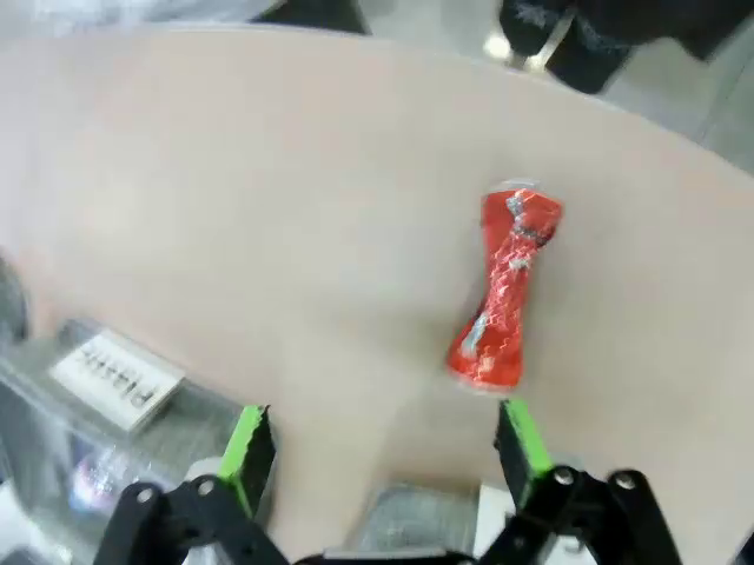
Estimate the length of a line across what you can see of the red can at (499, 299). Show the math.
Physical span ≈ 12.0 cm
Edges: (478, 388), (527, 189)
Span in the image = sqrt((527 - 478)^2 + (388 - 189)^2) = 205 px
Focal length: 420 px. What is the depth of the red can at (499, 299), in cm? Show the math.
Distance from the camera = focal length * physical span / span in the image = 420 * 12.0 / 205 = 24.6 cm
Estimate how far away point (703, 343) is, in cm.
25.5
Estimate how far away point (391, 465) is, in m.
0.31
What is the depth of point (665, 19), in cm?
41.9
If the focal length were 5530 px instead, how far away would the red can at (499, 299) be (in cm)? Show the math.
Distance from the camera = focal length * physical span / span in the image = 5530 * 12.0 / 205 = 323.7 cm
